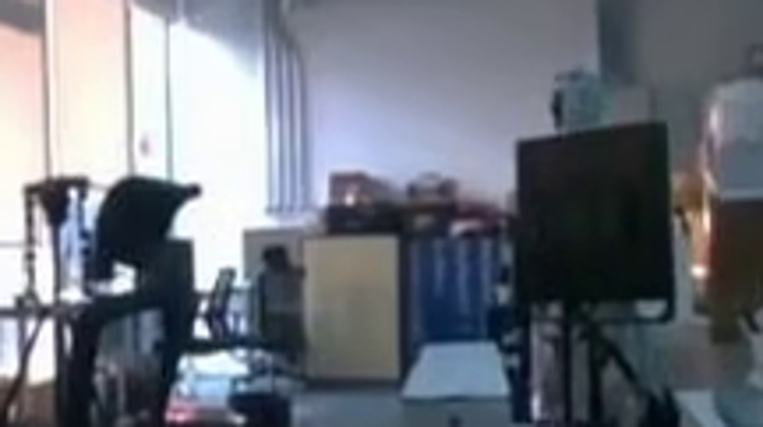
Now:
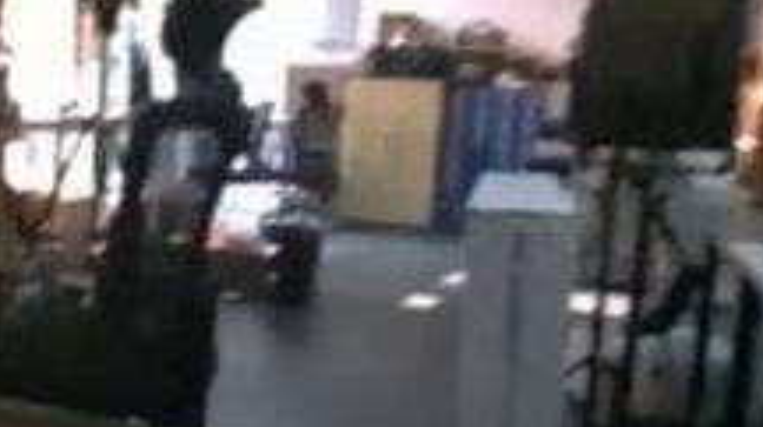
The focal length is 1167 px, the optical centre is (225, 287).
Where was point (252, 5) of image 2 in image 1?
[190, 193]
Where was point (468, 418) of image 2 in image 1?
out of view
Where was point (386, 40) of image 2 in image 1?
[339, 200]
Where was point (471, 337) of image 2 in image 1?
out of view
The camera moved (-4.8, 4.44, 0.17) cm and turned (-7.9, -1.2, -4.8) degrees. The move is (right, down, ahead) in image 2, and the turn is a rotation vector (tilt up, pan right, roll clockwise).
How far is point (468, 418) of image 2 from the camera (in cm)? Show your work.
Same point in image 1: out of view, so can't triangulate
Depth ≈ 124.8 cm
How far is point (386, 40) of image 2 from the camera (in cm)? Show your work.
Same point in image 1: (339, 200)
Lens distortion: small
Corrected for the turn = (339, 200) rotated by (7.9, 1.2, 4.8) degrees = (380, 46)
Parallax in x = 380 - 386 = -6 px, too small to triangulate
Depth ≈ 803.6 cm
